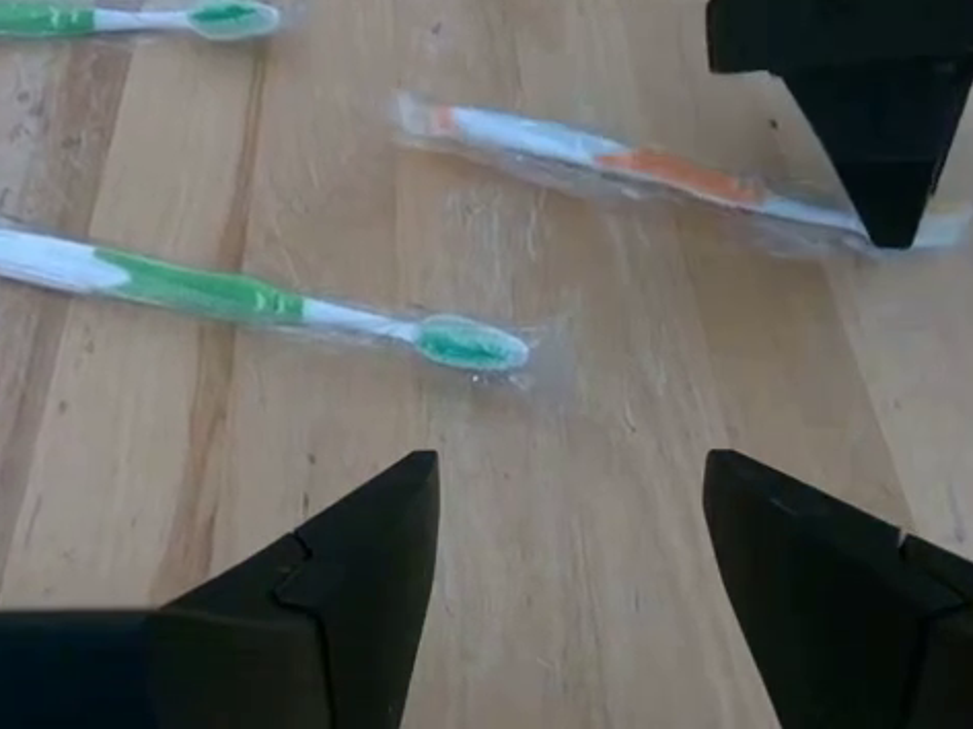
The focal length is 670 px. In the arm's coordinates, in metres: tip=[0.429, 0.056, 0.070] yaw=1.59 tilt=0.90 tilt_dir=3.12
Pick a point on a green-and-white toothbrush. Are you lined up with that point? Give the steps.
Green-and-white toothbrush: at (58, 264)
Spot straight below the gripper: (537, 574)
Gap right in the picture ≈ -0.137 m
Gap up in the picture ≈ 0.081 m
Picture right, in the arm's axes = (cos(yaw), sin(yaw)) = (cos(1.59), sin(1.59)) = (-0.019, 1.000)
Picture up, in the arm's axes = (-sin(yaw), cos(yaw)) = (-1.000, -0.019)
Move = gap right × picture right + gap up × picture up = -0.137 × (-0.019, 1.000) + 0.081 × (-1.000, -0.019) = (-0.078, -0.139) m
Goal = tip + move = (0.429, 0.056) + (-0.078, -0.139) = (0.351, -0.083) m
Distance to move = √((-0.078)² + (-0.139)²) = 0.159 m
Lined up (within 0.02 m)? 0.159 ≥ 0.02, so no
